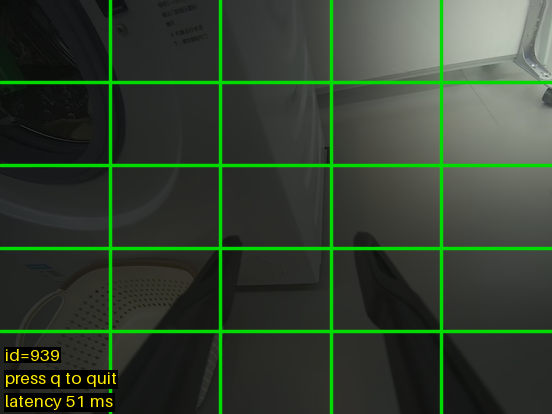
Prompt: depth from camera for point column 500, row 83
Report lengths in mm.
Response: About 853 millimeters.

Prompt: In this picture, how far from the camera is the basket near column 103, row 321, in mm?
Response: About 575 millimeters.

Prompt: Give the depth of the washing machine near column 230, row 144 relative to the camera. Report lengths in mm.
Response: About 317 millimeters.

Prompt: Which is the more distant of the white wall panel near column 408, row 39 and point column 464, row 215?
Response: The white wall panel near column 408, row 39.

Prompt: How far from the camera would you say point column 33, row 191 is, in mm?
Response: About 454 millimeters.

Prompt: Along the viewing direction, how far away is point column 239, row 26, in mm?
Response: About 251 millimeters.

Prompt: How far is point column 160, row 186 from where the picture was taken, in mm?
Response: About 401 millimeters.

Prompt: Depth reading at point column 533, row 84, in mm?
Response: About 805 millimeters.

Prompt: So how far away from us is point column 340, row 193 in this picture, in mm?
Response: About 715 millimeters.

